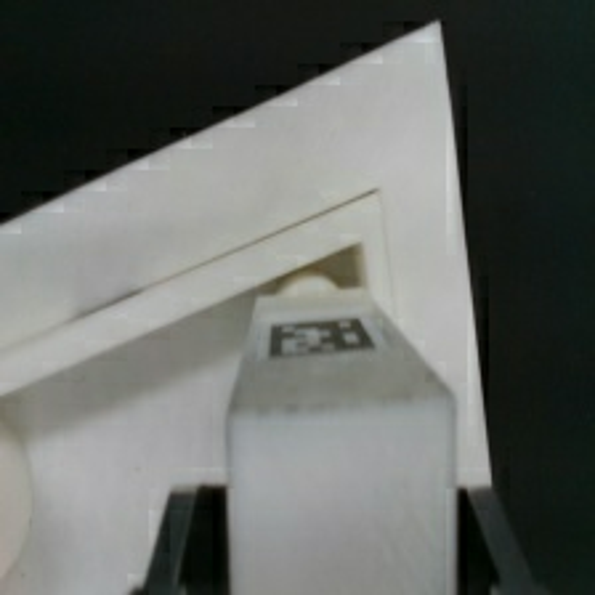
> How far into the scene is the surface at <338, 221>, counting from the camera? (in millimetres)
115
> Let me know the depth of the surface at <256, 290>. (in millimetres)
144
> Depth reading at the surface at <293, 99>? (in millimetres)
113
> the depth at the surface at <373, 120>? (in millimetres)
112
> Guess how far the surface at <290, 160> is from the lens. (in millimetres)
115
> How far is the surface at <338, 221> to the surface at <290, 160>? (in millimetres)
16
> At what distance from the camera does the surface at <556, 336> appear? (in millimetres)
140
